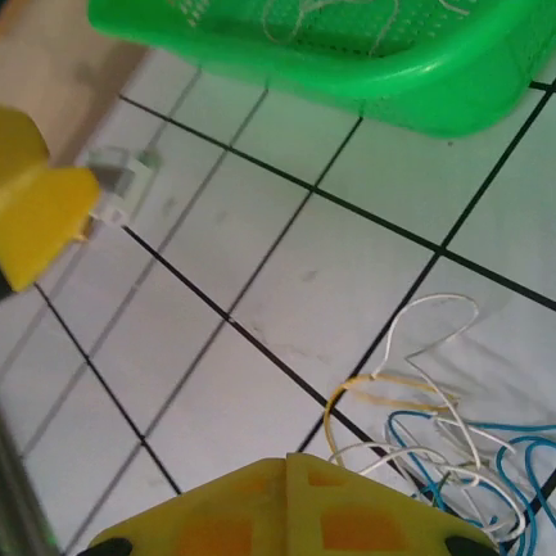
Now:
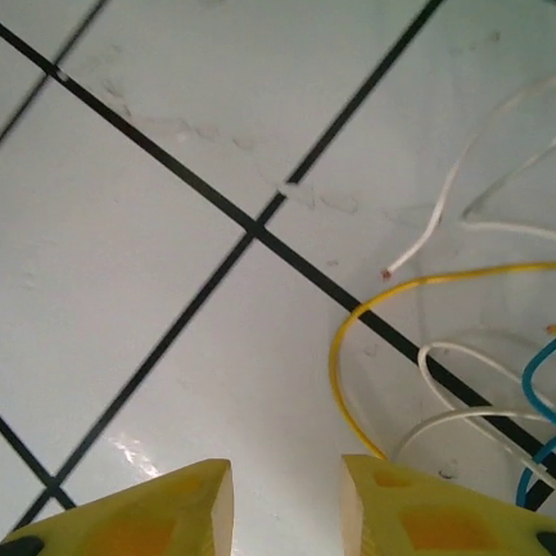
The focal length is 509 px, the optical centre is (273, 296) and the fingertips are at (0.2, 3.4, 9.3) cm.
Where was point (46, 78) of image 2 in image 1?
[224, 321]
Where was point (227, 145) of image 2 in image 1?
[316, 360]
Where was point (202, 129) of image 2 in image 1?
[302, 350]
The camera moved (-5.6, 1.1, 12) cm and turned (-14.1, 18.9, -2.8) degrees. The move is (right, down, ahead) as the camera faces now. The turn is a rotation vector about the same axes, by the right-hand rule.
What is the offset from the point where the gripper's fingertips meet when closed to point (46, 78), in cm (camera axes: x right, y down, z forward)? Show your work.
Match in image 1: (224, 321)
Lens distortion: small
With the camera's turn undone = (224, 321) rotated by (14.1, -18.9, 2.8) degrees = (40, 182)
Shift in y = 182 - 78 = 104 px
Pixels from centre = 182 - 296 = -114 px
Depth = (focal length * move down - pixels from centre * move ahead) / shift = (509 * 1.1 - (-114) * 12) / 104 = (559.9 - (-1368)) / 104 = 1927.9 / 104 = 18.5 cm
Right of the camera ≈ -8.4 cm
Down from the camera ≈ -8.1 cm
Offset = (right, down, depth) - fingertips = (-8.4, -8.1, 18.5) - (0.2, 3.4, 9.3) = (-8.6, -11.5, 9.2) cm
Between the fingers? no
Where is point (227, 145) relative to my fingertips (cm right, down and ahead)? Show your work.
Match in image 1: (316, 360)
Lens distortion: small
With the camera's turn undone = (316, 360) rotated by (14.1, -18.9, 2.8) degrees = (144, 231)
Shift in y = 231 - 145 = 86 px
Pixels from centre = 231 - 296 = -65 px
Depth = (focal length * move down - pixels from centre * move ahead) / shift = (509 * 1.1 - (-65) * 12) / 86 = (559.9 - (-780)) / 86 = 1339.9 / 86 = 15.6 cm
Right of the camera = (x - centre x) * depth / focal length = (227 - 273) * 15.6 / 509 = -1.4 cm
Down from the camera = (y - centre y) * depth / focal length = (145 - 296) * 15.6 / 509 = -4.6 cm
Offset = (right, down, depth) - fingertips = (-1.4, -4.6, 15.6) - (0.2, 3.4, 9.3) = (-1.6, -8.0, 6.3) cm
Between the fingers? no
